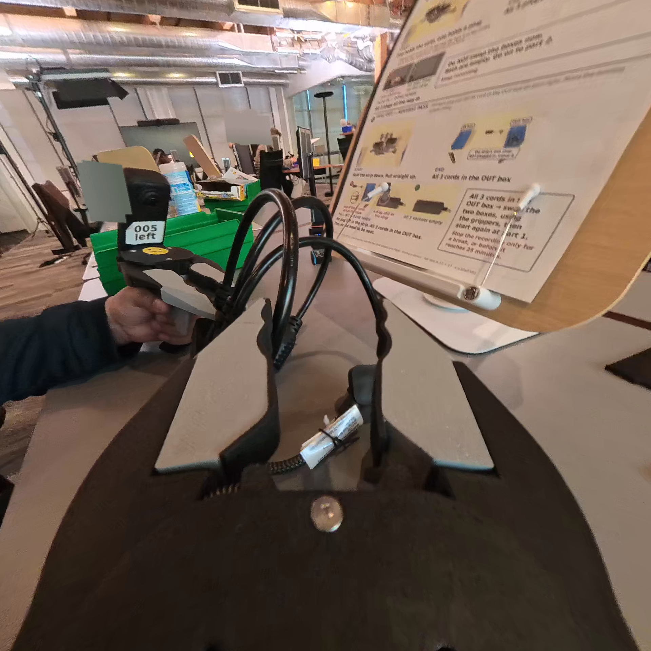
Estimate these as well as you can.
Prompt: How much more distant than the spot at pixel (641,74) is the spot at pixel (128,404)? Round it. Tell me briefly.
Response: Approximately 11 centimetres.

Prompt: Please compute the straight-line distance between the spot at pixel (180,224) and the spot at pixel (75,227). Round it. Answer in a sentence.
Response: It's about 411 centimetres.

Prompt: How far back from the lens is the spot at pixel (180,224)? Round it. Tell me briefly.
Response: 67 centimetres or so.

Prompt: Which is nearer to us in this shot, the spot at pixel (75,227) or the spot at pixel (413,350)? Tell me briefly.
Response: Should be the spot at pixel (413,350).

